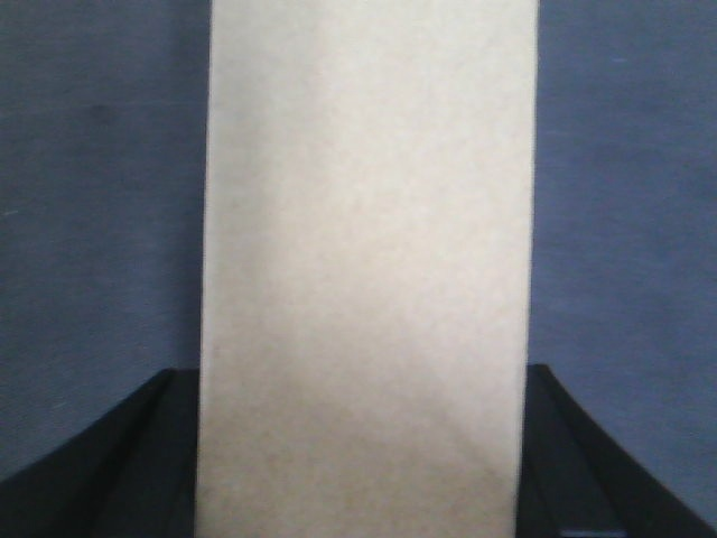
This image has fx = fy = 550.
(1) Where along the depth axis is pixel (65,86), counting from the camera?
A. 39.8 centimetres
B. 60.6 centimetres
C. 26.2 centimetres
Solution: C. 26.2 centimetres
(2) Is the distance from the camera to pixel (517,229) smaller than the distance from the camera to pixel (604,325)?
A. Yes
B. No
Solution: A. Yes
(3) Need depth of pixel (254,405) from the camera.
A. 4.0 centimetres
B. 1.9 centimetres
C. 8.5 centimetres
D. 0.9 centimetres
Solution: C. 8.5 centimetres
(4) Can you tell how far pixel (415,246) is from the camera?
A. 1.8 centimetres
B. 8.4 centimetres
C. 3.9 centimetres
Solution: B. 8.4 centimetres
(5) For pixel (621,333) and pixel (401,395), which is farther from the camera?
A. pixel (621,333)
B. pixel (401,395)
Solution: A. pixel (621,333)
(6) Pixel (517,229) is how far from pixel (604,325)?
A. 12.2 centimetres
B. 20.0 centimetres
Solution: B. 20.0 centimetres
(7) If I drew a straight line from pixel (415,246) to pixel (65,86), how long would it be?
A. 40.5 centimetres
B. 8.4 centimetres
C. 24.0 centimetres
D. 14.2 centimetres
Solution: C. 24.0 centimetres
